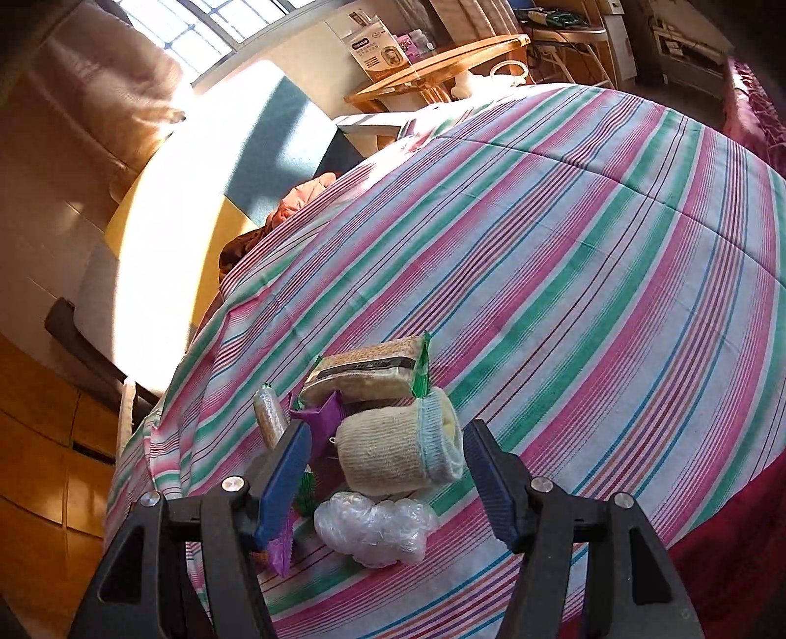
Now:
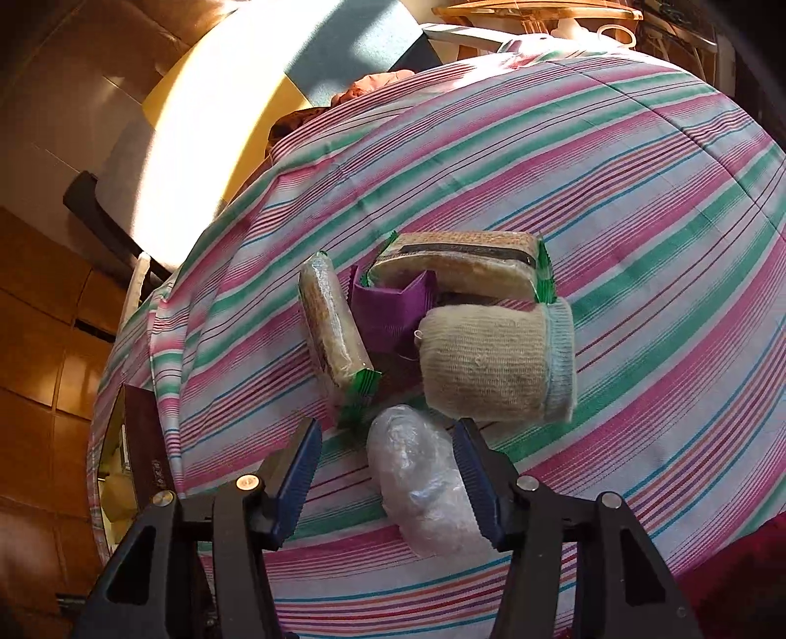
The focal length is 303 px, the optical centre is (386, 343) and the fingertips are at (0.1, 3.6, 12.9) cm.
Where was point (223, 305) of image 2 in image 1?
[204, 431]
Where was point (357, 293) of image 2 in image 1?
[291, 416]
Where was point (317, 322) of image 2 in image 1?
[269, 443]
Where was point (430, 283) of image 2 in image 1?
[338, 400]
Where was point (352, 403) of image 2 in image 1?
[305, 498]
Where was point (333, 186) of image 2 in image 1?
[273, 316]
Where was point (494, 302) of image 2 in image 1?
[388, 403]
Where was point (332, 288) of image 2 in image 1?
[276, 414]
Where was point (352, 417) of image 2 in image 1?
[308, 509]
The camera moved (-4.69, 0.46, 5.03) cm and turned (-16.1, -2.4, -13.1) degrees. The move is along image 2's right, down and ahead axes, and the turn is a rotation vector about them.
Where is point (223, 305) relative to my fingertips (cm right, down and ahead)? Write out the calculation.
In image 1: (204, 431)
Lens distortion: too large to triangulate
Depth by eye ≈ 27.9 cm
Right of the camera ≈ -16.9 cm
Down from the camera ≈ -3.9 cm
Offset = (right, down, depth) - fingertips = (-16.9, -3.9, 27.9) - (0.1, 3.6, 12.9) = (-17.0, -7.5, 15.0) cm
Between the fingers? no
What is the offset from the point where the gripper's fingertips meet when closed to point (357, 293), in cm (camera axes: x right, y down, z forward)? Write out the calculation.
In image 1: (291, 416)
Lens distortion: too large to triangulate
Depth by eye ≈ 16.4 cm
Right of the camera = (x - centre x) × depth / focal length = (357 - 386) × 16.4 / 303 = -1.6 cm
Down from the camera = (y - centre y) × depth / focal length = (293 - 343) × 16.4 / 303 = -2.7 cm
Offset = (right, down, depth) - fingertips = (-1.6, -2.7, 16.4) - (0.1, 3.6, 12.9) = (-1.7, -6.3, 3.5) cm
Between the fingers? no
